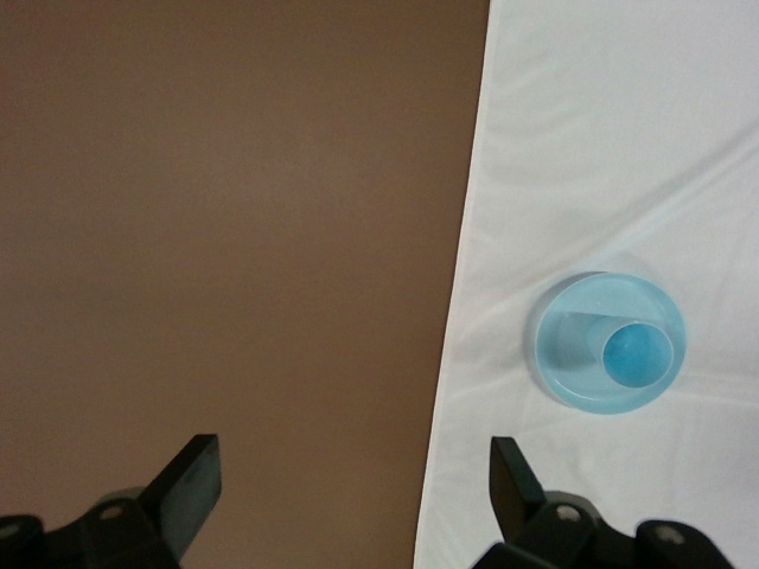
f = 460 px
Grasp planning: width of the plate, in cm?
18.7 cm.

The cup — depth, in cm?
53.4 cm.

